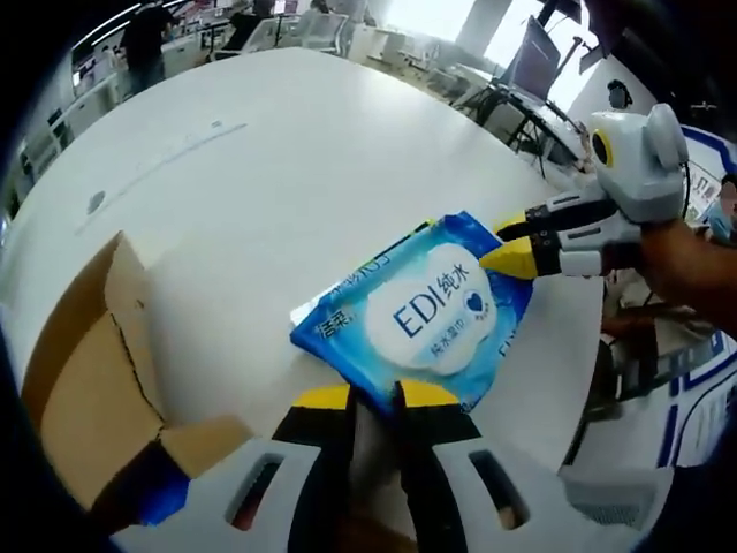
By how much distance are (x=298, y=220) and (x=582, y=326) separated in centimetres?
36.6

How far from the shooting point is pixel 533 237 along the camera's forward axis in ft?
0.504

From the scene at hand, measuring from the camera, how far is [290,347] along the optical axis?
150mm

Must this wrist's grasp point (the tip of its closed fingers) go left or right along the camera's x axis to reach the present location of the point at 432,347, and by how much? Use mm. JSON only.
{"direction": "right", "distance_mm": 35}

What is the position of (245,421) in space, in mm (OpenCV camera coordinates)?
(-84, 93, 117)

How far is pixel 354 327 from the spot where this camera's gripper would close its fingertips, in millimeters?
24

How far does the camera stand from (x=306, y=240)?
0.631ft

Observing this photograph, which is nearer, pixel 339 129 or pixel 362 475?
pixel 362 475

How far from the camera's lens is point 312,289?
0.173 metres

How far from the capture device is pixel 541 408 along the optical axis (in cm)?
17.0

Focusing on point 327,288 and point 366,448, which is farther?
point 327,288

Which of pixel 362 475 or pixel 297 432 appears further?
pixel 362 475

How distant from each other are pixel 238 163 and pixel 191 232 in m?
0.100

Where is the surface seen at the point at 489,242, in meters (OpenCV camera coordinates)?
(0.098, -0.028, 0.195)

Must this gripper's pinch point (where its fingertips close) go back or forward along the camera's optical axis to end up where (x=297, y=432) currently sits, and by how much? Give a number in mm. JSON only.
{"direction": "back", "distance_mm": 62}

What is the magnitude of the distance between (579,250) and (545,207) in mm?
63

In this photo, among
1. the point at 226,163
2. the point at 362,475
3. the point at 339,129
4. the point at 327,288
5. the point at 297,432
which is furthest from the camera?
the point at 339,129

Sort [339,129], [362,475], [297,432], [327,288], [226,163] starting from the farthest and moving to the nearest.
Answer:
1. [339,129]
2. [226,163]
3. [327,288]
4. [362,475]
5. [297,432]

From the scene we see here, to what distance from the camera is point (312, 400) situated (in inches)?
3.35

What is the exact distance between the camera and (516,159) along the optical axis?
1.366 ft

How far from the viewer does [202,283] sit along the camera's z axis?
0.150 meters

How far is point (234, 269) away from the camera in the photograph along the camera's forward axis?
164 millimetres

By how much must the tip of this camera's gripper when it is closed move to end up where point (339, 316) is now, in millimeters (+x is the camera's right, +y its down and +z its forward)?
(-19, -27, 8)

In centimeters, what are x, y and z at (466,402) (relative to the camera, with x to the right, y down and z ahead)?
(5.6, 8.0, 12.9)

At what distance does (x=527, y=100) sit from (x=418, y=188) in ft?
1.813

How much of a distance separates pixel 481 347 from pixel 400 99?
47.9 centimetres

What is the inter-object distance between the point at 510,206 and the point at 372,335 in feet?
0.958
